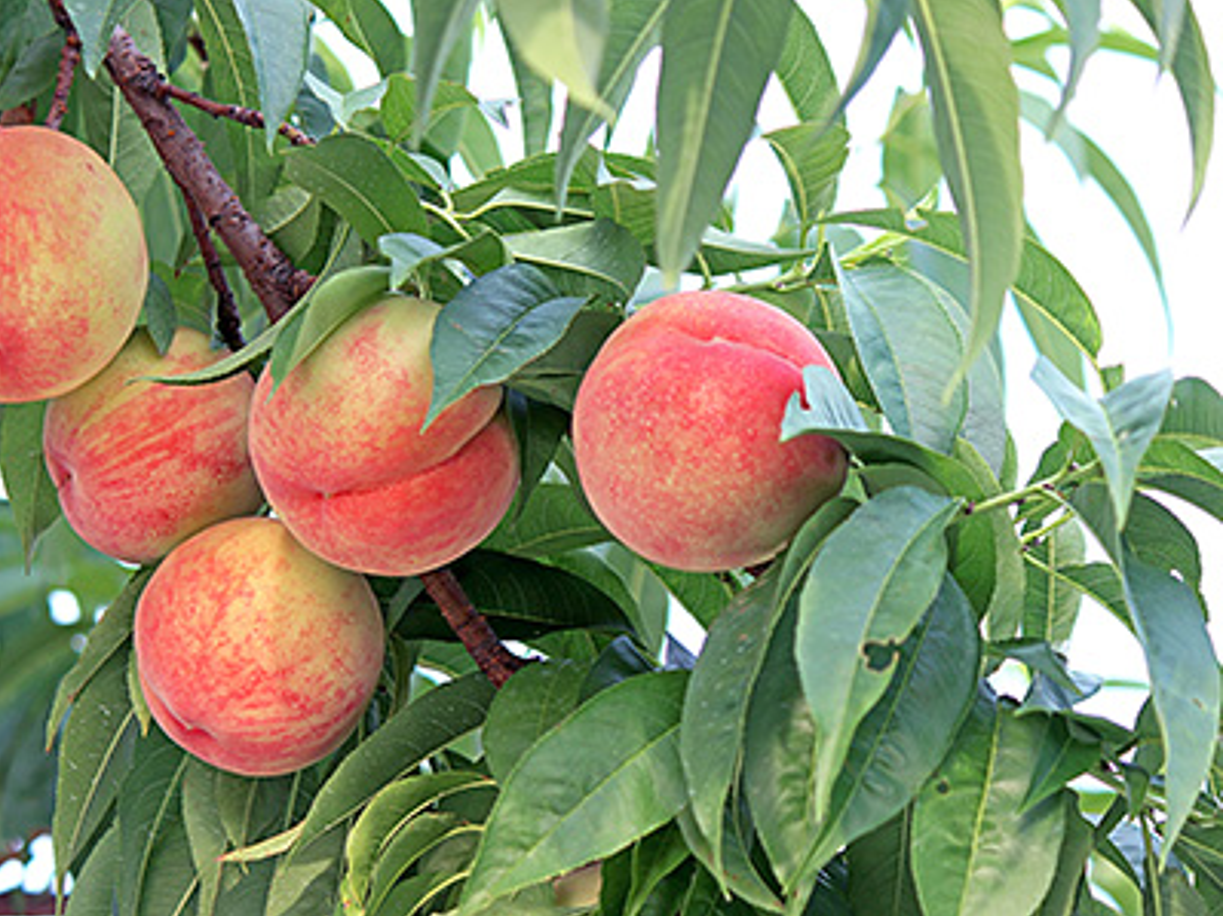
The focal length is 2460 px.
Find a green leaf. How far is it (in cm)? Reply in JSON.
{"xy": [865, 614], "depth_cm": 54.6}
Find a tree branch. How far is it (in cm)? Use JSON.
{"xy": [259, 264], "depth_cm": 69.6}
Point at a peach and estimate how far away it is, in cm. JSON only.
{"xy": [1, 261], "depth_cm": 69.5}
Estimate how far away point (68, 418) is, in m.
0.74
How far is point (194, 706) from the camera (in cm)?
67.7
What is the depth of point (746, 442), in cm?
60.6
